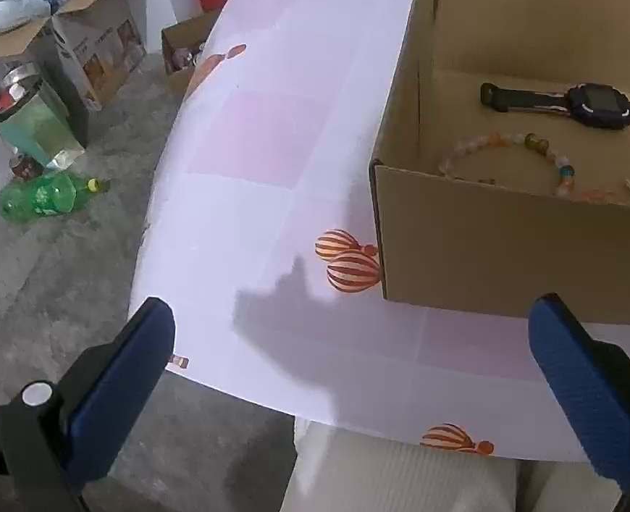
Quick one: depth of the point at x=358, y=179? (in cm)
About 29.4 cm.
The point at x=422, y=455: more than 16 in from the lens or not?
No.
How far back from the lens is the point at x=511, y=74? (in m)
About 0.321 m.
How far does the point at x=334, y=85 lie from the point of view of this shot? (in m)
About 0.349 m.
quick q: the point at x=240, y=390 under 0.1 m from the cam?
No.
